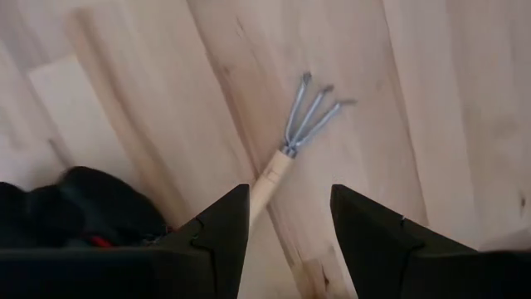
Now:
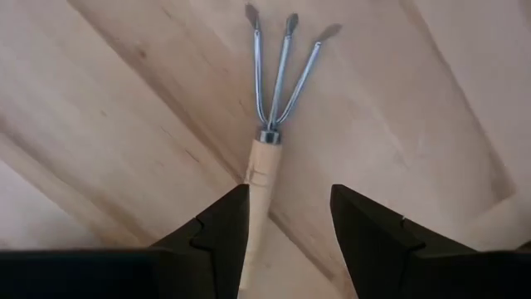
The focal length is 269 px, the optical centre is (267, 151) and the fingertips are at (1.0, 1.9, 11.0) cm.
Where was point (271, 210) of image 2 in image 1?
[269, 203]
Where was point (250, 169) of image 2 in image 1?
[269, 168]
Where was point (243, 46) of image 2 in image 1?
[292, 89]
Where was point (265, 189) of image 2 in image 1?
[274, 185]
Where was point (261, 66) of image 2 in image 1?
[298, 106]
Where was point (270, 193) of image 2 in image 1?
[275, 189]
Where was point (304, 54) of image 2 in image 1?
[328, 107]
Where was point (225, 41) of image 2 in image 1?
[282, 82]
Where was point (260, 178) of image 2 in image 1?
[273, 176]
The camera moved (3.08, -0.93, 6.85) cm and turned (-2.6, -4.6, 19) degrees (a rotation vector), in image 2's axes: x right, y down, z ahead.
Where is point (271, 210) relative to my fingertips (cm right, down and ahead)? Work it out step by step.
In image 1: (269, 203)
Lens distortion: small
Corrected for the turn = (269, 203) rotated by (2.6, 4.6, -19) degrees = (305, 184)
Shift in x = 305 - 271 = 34 px
Pixels from centre = 305 - 267 = 38 px
Depth = (focal length · move right - pixels from centre · move ahead) / shift = (269 · 3.08 - 38 · 6.85) / 34 = (828.52 - 260.3) / 34 = 568.22 / 34 = 16.7 cm
Right of the camera = (x - centre x) · depth / focal length = (271 - 267) · 16.7 / 269 = 0.2 cm
Down from the camera = (y - centre y) · depth / focal length = (210 - 151) · 16.7 / 269 = 3.7 cm
From the fingertips = (right, down, depth) - fingertips = (0.2, 3.7, 16.7) - (1.0, 1.9, 11.0) = (-0.8, 1.8, 5.7) cm
Between the fingers? no
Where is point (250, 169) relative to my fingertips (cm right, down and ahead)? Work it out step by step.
In image 1: (269, 168)
Lens distortion: small
Corrected for the turn = (269, 168) rotated by (2.6, 4.6, -19) degrees = (294, 151)
Shift in x = 294 - 250 = 44 px
Pixels from centre = 294 - 267 = 27 px
Depth = (focal length · move right - pixels from centre · move ahead) / shift = (269 · 3.08 - 27 · 6.85) / 44 = (828.52 - 184.95) / 44 = 643.57 / 44 = 14.6 cm
Right of the camera = (x - centre x) · depth / focal length = (250 - 267) · 14.6 / 269 = -0.9 cm
Down from the camera = (y - centre y) · depth / focal length = (169 - 151) · 14.6 / 269 = 1.0 cm
From the fingertips = (right, down, depth) - fingertips = (-0.9, 1.0, 14.6) - (1.0, 1.9, 11.0) = (-1.9, -0.9, 3.6) cm
Between the fingers? no
